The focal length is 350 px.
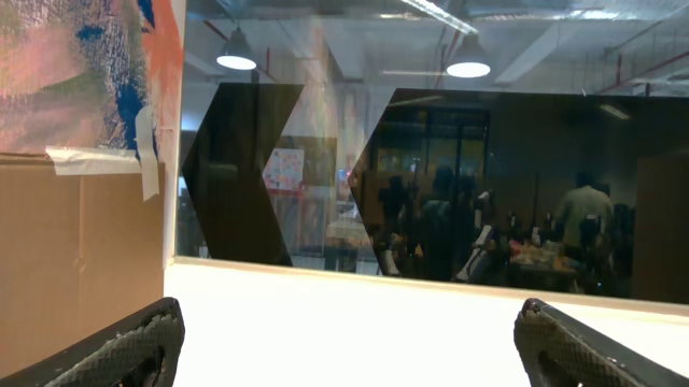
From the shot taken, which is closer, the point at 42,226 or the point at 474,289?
the point at 42,226

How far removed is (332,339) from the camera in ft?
2.535

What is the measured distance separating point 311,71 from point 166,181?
41.0 cm

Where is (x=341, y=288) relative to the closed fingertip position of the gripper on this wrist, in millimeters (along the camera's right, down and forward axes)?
(-9, 174, 672)

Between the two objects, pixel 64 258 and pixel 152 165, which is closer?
pixel 64 258

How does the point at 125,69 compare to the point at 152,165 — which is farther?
the point at 152,165

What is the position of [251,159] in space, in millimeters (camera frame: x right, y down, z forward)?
(-220, -80, 807)

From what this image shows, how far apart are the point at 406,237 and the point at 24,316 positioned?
66.1cm

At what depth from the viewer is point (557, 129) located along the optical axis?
725 millimetres

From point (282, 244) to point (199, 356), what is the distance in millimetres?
327

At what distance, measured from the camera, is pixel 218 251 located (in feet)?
2.715

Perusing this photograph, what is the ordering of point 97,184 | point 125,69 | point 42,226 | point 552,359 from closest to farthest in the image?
point 552,359 → point 42,226 → point 97,184 → point 125,69

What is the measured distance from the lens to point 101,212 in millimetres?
623

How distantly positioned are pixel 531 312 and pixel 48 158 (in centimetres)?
67.1

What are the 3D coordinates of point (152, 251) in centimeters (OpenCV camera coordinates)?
(-42.3, 12.4, 75.7)

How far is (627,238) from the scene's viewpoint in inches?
27.99

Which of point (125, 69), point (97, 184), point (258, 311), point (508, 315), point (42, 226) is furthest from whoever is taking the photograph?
point (258, 311)

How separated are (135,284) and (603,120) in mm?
1022

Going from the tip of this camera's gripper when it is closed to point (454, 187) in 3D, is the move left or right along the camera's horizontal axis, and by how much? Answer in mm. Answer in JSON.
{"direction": "right", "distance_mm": 234}

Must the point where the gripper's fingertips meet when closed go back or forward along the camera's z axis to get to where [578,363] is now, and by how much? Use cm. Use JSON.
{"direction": "back", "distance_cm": 2.4}

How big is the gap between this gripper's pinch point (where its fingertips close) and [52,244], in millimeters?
637

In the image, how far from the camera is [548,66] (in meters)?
0.721

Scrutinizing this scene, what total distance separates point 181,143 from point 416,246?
59.7cm

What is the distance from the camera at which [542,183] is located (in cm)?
73.1

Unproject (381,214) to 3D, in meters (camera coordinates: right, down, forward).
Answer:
(0.077, 0.045, 0.774)

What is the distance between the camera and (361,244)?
78.3 cm

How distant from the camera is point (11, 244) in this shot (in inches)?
18.92
